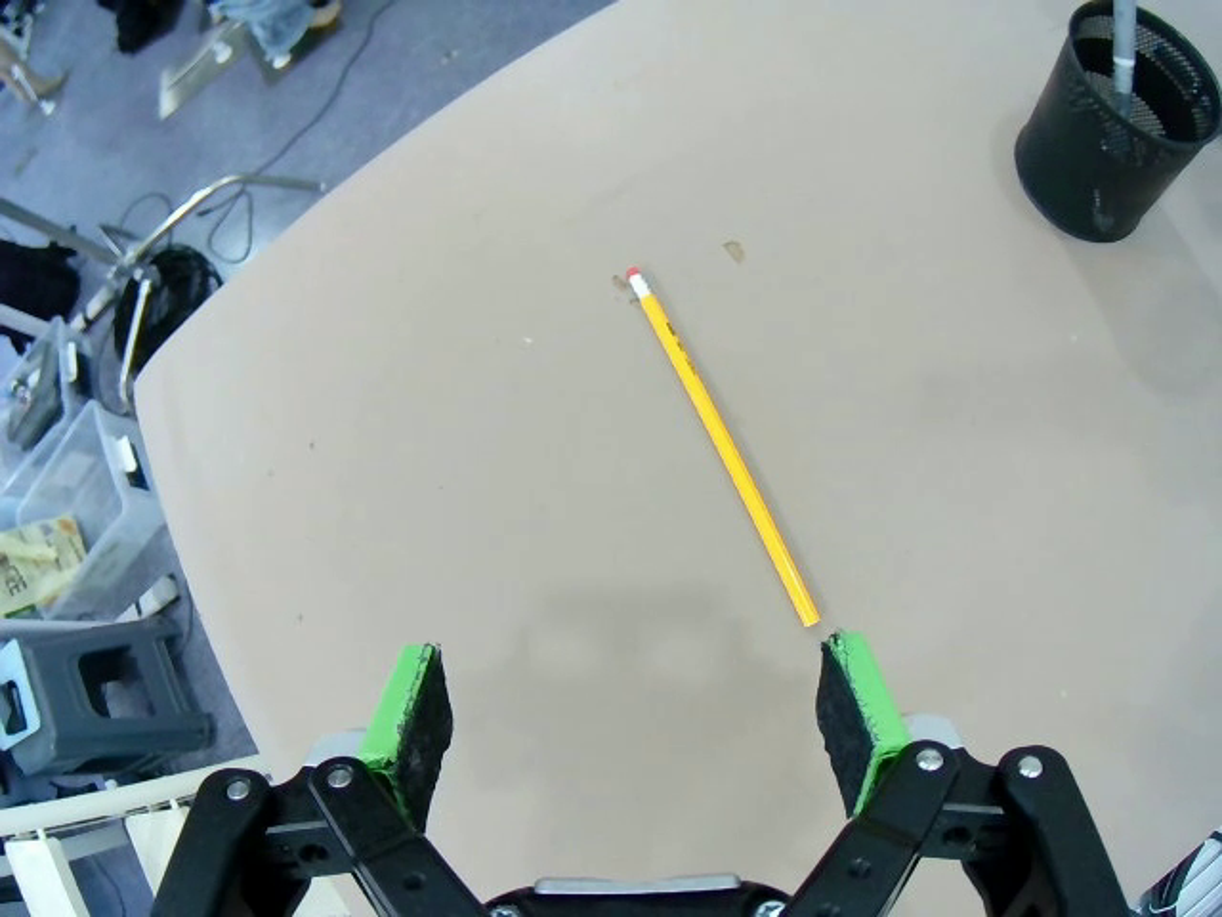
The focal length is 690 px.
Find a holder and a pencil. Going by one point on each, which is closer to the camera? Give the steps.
Holder: at (1121, 121), depth: about 19.4 cm
Pencil: at (724, 447), depth: about 30.5 cm
Compare the depths: 19.4 < 30.5
Closer: holder
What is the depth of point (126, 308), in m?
1.520
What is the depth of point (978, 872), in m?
0.094
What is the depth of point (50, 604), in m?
1.335
